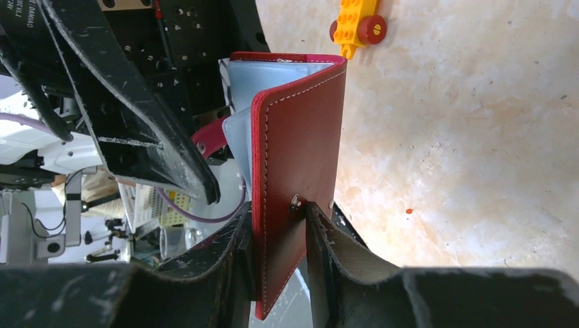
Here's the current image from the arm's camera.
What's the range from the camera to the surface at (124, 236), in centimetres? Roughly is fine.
288
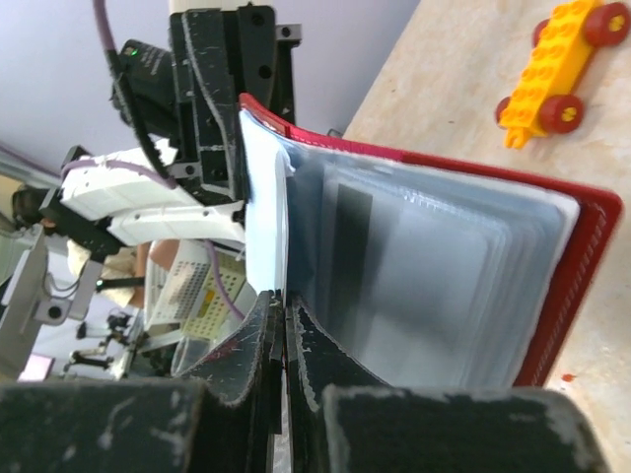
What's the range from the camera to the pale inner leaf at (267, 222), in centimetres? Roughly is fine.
17
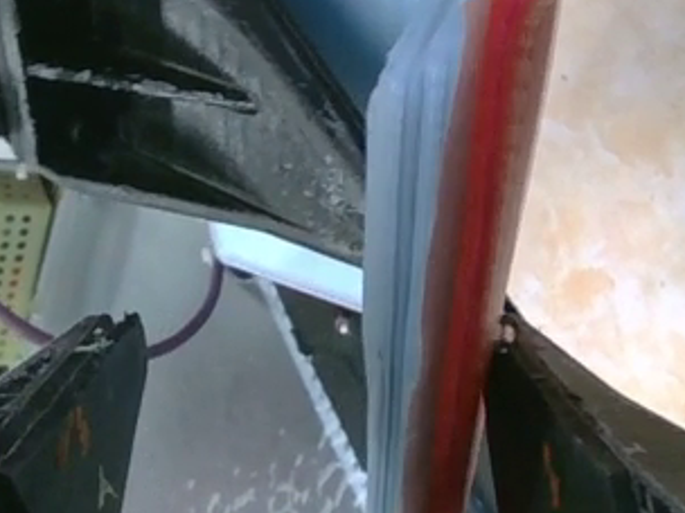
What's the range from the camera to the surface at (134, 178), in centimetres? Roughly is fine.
19
